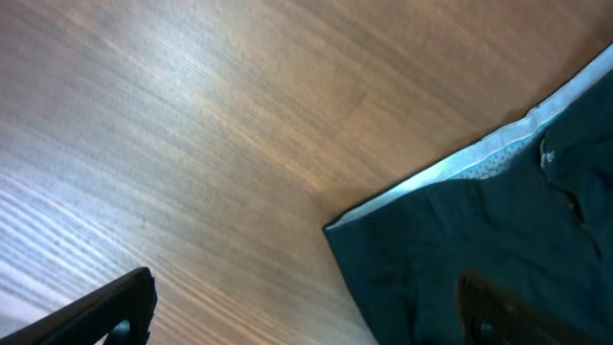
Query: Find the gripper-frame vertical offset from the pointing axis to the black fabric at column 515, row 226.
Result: Down: 11.5 cm.
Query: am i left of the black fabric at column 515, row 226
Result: Yes.
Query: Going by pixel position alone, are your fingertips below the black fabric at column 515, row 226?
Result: Yes.
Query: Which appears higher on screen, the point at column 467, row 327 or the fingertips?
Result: The fingertips.
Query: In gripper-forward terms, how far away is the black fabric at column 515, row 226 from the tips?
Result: 18.9 cm.
